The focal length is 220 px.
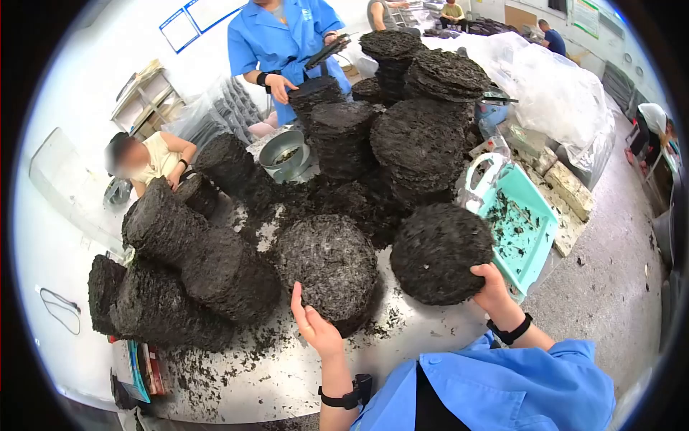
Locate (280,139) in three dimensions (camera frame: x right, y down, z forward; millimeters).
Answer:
(-313, -365, 889)

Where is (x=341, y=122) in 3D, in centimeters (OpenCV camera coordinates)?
(-2.9, -27.3, 55.7)

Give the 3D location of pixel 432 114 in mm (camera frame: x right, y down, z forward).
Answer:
(188, -254, 451)

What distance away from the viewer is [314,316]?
1.102 feet

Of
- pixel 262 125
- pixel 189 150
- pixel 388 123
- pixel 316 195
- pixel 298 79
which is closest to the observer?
pixel 388 123

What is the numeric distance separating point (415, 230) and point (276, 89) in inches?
28.89

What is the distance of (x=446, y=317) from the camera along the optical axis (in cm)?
45.3

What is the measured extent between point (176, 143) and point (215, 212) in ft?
2.006

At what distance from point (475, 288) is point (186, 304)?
673 millimetres

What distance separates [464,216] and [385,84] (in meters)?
0.610

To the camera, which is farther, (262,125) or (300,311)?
(262,125)

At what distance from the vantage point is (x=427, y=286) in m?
0.391

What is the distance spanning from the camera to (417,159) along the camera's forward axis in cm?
43.5

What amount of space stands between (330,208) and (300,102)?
42.3 centimetres

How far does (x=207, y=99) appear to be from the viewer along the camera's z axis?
1482 millimetres

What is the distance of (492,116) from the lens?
0.603m

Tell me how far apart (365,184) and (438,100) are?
0.340 m

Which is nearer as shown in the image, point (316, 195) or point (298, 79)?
point (316, 195)

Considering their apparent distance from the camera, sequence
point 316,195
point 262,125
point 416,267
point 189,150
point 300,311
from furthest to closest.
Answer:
1. point 262,125
2. point 189,150
3. point 316,195
4. point 416,267
5. point 300,311

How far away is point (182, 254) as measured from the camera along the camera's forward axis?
1.534 ft

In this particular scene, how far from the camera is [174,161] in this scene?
3.142 feet

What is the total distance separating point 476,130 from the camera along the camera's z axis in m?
0.690

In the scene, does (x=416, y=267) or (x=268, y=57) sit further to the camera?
(x=268, y=57)
